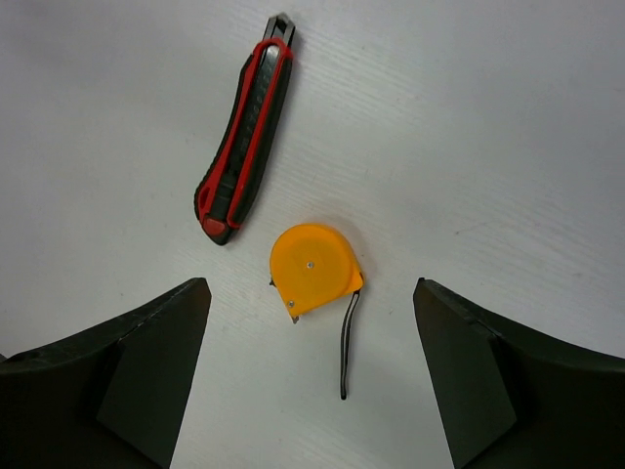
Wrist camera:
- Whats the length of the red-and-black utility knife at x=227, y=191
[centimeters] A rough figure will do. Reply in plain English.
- Maybe 15 cm.
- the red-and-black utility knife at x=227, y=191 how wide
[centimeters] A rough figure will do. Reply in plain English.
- roughly 3 cm
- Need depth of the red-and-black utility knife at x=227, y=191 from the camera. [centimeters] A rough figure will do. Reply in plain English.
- 26 cm from the camera.
